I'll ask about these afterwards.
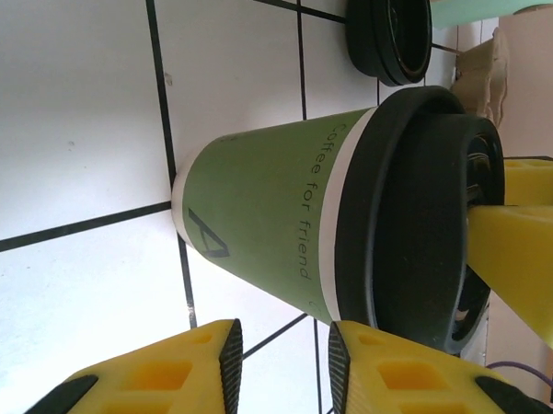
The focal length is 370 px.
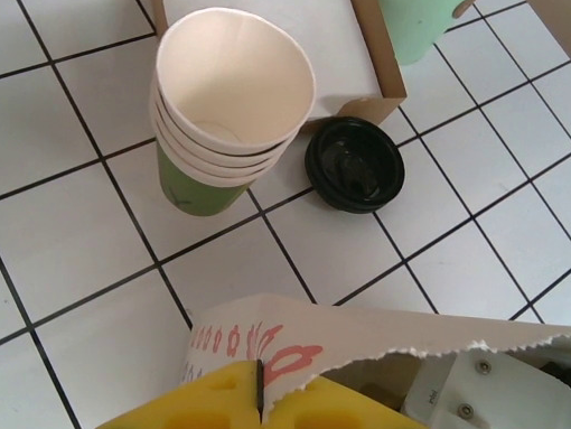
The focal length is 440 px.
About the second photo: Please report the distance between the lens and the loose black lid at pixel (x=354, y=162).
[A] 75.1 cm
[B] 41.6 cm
B
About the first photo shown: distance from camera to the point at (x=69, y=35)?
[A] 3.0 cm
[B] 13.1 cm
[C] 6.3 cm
B
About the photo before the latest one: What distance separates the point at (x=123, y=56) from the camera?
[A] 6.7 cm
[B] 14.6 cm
B
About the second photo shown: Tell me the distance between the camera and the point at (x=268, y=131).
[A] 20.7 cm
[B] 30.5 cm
B
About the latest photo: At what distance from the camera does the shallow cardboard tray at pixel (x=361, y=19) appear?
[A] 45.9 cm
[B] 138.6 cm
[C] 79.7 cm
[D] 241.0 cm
A
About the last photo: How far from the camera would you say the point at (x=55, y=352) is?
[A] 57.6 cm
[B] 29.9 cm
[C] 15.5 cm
B
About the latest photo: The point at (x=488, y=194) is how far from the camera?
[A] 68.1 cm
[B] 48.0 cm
B
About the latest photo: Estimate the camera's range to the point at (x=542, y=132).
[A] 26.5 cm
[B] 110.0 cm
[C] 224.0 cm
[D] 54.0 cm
D
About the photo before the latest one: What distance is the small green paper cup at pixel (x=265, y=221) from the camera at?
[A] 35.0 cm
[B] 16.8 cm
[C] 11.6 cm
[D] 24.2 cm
C
